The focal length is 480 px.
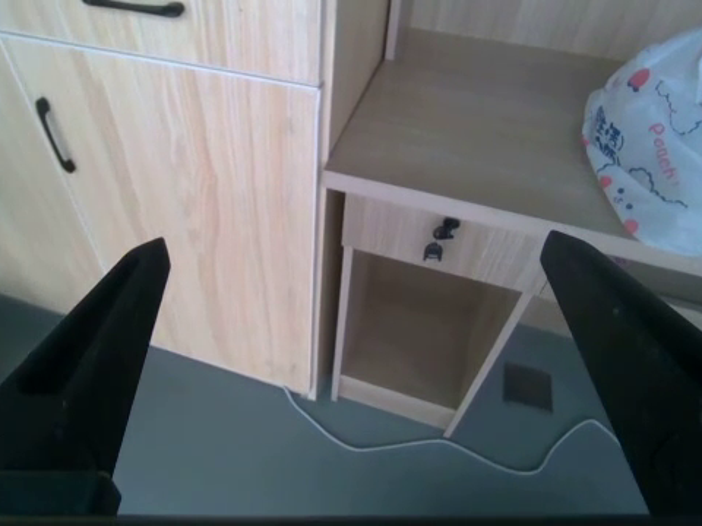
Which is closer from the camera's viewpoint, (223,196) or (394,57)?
(223,196)

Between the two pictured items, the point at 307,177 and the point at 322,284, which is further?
the point at 322,284

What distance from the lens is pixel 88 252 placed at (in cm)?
83.2

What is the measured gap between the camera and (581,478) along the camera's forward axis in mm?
998

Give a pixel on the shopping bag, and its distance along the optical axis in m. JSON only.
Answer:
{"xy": [680, 139], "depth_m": 0.521}

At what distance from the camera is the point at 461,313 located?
1096 millimetres

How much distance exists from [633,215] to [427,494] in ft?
2.208

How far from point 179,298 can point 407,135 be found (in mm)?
504

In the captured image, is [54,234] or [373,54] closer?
[373,54]

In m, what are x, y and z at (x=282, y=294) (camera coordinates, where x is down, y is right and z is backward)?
(0.052, -0.110, -0.768)

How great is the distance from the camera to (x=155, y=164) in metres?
0.637

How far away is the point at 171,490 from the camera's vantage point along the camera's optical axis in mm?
908

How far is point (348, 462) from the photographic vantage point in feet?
3.212

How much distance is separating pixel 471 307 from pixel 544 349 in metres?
0.223

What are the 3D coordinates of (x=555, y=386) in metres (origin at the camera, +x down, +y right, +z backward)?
(0.279, 0.456, -1.114)

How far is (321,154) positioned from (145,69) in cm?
22.5

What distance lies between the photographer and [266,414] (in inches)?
40.17

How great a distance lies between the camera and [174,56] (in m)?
0.519
